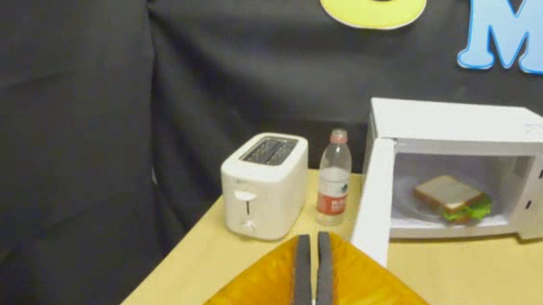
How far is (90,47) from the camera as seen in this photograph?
2.085ft

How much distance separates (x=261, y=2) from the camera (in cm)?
74.9

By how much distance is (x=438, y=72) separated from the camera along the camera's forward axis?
2.468ft

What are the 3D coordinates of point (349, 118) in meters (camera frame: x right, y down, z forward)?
(0.216, -0.104, 0.835)

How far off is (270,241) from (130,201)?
1.667ft

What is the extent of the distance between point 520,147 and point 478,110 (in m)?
0.215

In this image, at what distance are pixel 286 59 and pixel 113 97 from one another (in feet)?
1.636

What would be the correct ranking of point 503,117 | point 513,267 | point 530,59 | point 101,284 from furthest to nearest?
point 101,284 > point 530,59 > point 503,117 > point 513,267

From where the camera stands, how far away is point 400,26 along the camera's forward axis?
0.710 meters

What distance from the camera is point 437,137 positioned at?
45.9cm

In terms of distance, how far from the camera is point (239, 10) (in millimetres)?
765

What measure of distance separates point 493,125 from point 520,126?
0.233 feet

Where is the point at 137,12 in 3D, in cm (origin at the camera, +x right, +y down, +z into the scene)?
(-40.1, -43.0, 73.6)

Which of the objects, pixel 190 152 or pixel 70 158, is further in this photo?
pixel 190 152

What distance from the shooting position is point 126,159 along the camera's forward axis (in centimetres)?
84.2

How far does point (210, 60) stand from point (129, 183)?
48.6 cm

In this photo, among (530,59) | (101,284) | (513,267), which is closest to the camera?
(513,267)

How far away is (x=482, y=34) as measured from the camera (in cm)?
66.6

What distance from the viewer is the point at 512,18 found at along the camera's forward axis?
0.613 meters

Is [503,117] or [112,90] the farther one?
[112,90]

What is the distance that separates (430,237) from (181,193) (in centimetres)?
83.0

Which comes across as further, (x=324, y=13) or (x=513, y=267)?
(x=324, y=13)

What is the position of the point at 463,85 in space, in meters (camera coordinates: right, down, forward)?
(0.560, -0.204, 0.752)
